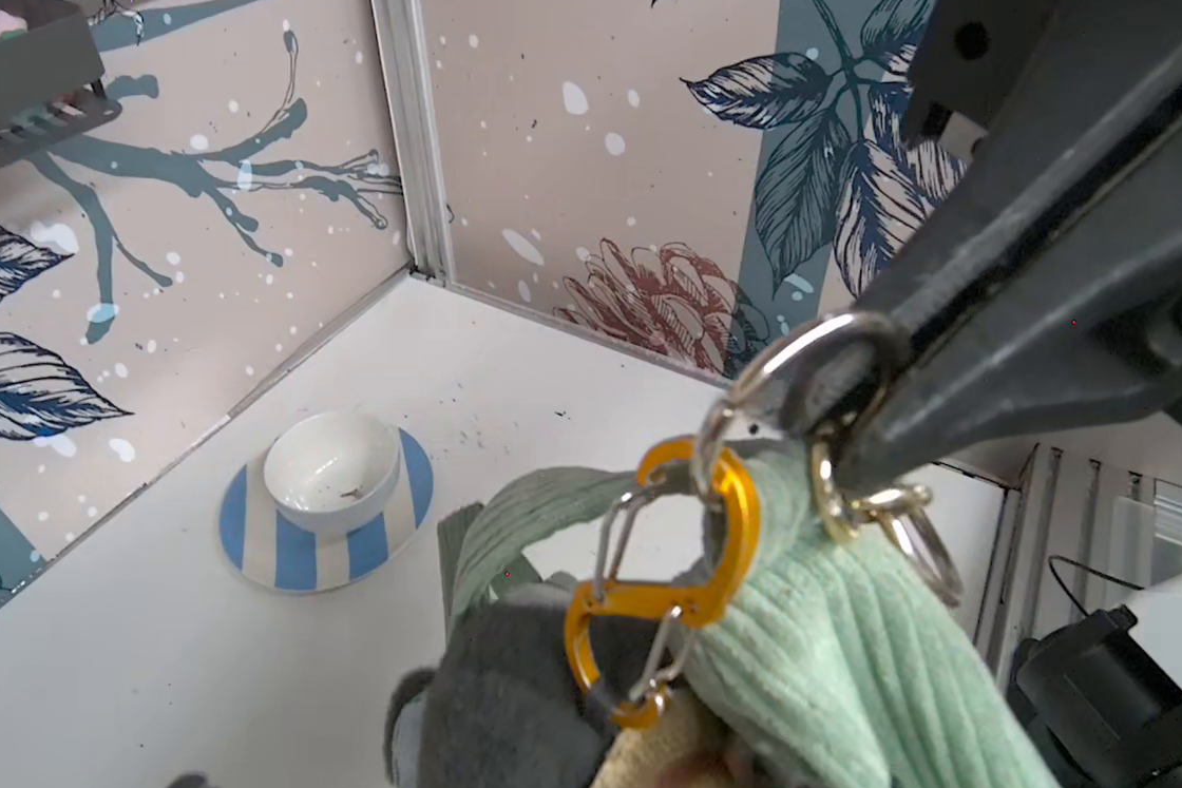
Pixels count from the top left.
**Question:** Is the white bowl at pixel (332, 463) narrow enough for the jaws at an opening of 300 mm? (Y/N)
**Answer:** Y.

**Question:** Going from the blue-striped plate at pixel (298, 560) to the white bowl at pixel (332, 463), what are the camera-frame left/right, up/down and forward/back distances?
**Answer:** Right 22 mm, up 78 mm, forward 39 mm.

